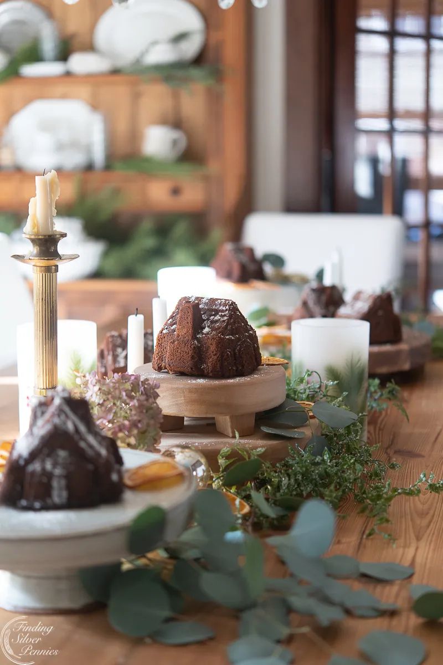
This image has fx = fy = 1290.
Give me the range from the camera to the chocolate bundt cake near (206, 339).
145 centimeters
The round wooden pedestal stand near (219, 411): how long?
17 centimeters
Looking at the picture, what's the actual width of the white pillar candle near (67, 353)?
10 centimeters
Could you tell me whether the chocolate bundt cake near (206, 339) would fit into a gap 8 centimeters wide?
no
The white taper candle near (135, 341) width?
2 centimeters
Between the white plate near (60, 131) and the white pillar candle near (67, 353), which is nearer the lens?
the white pillar candle
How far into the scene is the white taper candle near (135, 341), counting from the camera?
165 centimeters
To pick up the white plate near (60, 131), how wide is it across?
26 centimeters
